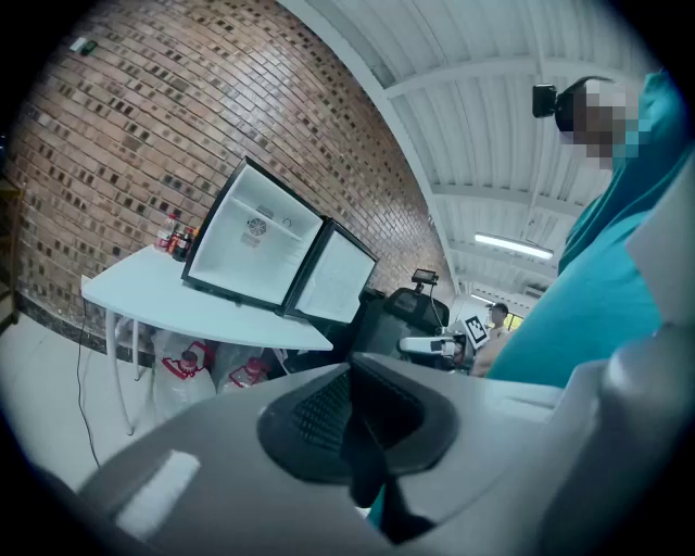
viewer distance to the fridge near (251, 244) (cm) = 68
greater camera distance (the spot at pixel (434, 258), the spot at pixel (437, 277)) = spot at pixel (434, 258)
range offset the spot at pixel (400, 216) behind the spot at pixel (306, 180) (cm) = 77
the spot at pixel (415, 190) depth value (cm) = 173
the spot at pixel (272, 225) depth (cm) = 72
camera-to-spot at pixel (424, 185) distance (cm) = 184
